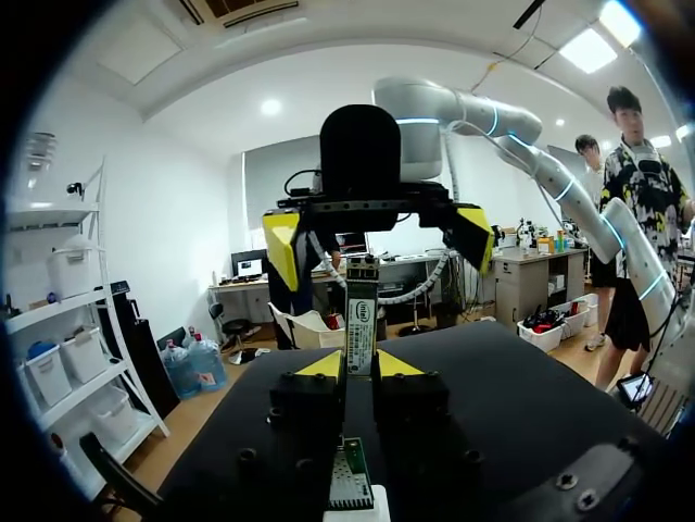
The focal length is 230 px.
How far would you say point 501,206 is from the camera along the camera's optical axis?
8.876 ft

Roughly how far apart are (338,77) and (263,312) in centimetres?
304.8

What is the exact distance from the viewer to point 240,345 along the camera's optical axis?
218.4 centimetres

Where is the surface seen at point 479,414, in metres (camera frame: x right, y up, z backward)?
(0.187, -0.229, -0.260)

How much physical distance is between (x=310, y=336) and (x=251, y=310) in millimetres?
2094

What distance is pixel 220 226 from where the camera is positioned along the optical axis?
2.742m

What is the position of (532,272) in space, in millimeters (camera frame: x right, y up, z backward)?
(1436, -53, -1478)

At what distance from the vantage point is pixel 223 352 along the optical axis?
2.191 meters

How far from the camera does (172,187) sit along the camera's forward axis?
174.0 cm

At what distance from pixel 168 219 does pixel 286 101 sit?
173.5cm

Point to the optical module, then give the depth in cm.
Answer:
(362, 315), 9.7 cm

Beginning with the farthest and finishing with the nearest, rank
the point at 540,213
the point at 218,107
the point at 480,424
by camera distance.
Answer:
the point at 540,213
the point at 218,107
the point at 480,424

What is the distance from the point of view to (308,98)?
190.4 cm

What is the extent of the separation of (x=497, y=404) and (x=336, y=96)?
268.0cm

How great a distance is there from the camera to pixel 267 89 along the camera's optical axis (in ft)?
5.183

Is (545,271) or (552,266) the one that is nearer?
(545,271)

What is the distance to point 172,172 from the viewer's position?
5.602ft

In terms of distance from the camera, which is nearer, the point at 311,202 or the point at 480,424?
the point at 311,202
